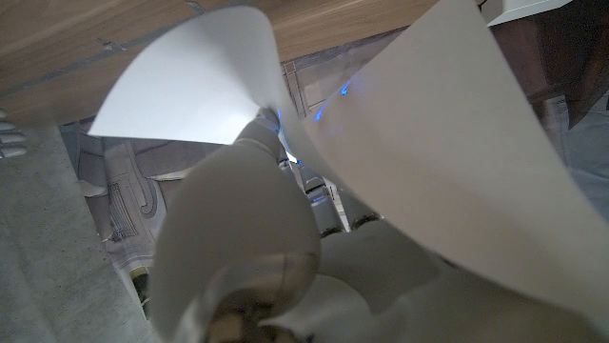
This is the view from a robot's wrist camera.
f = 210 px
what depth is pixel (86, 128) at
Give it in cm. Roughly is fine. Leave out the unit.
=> 70
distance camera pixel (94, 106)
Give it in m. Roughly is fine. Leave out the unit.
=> 0.58
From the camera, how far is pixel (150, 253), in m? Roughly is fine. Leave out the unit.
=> 0.78
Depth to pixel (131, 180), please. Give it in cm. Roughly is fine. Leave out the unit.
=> 72
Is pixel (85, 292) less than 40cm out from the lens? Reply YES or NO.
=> NO
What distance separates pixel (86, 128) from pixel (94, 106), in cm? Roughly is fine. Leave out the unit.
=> 19
